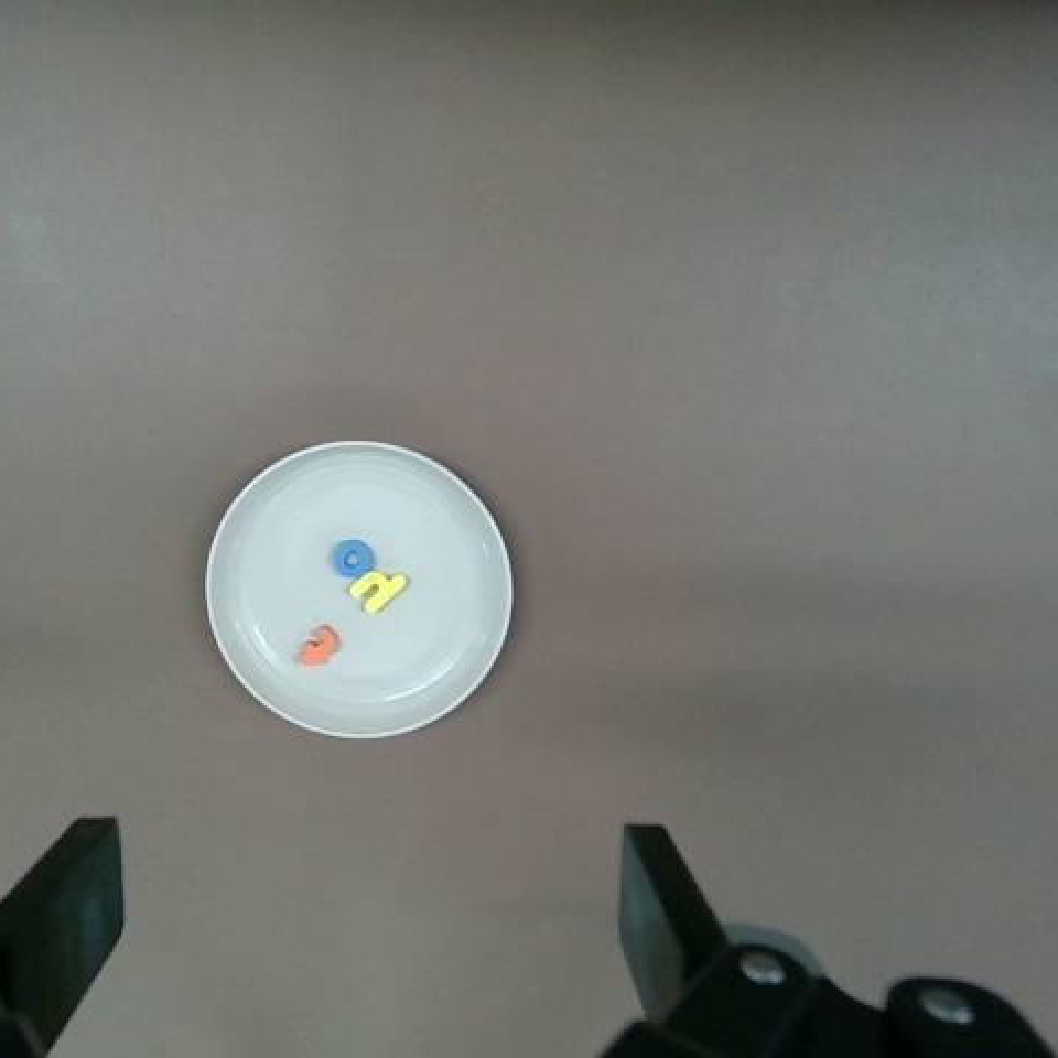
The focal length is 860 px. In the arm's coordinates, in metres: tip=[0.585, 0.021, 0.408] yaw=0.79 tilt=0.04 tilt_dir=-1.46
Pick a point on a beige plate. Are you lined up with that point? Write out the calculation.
Beige plate: at (441, 653)
Where the gripper would land: (429, 532)
Gap right in the picture ~ 0.007 m
Gap up in the picture ~ -0.083 m
Picture right, in the arm's axes = (cos(yaw), sin(yaw)) = (cos(0.79), sin(0.79)) = (0.704, 0.710)
Picture up, in the arm's axes = (-sin(yaw), cos(yaw)) = (-0.710, 0.704)
Move = gap right * picture right + gap up * picture up = 0.007 * (0.704, 0.710) + (-0.083) * (-0.710, 0.704) = (0.064, -0.053) m
Target = tip + move = (0.585, 0.021) + (0.064, -0.053) = (0.649, -0.032) m
Distance to move = sqrt(0.064**2 + (-0.053)**2) = 0.083 m
Lined up (within 0.02 m)? 0.083 >= 0.02, so no
